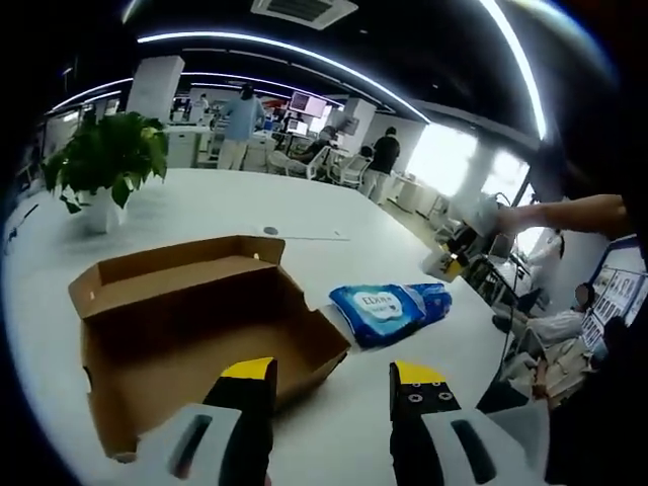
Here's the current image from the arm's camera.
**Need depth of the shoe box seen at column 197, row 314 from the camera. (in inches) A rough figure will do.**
9in

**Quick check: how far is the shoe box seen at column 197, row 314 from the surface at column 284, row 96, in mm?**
6114mm

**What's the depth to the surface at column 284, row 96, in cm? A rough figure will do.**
429cm

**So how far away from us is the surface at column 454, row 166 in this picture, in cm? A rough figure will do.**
363cm

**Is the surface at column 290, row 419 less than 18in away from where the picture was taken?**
yes

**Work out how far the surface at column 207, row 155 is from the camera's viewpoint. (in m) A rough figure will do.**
2.31m

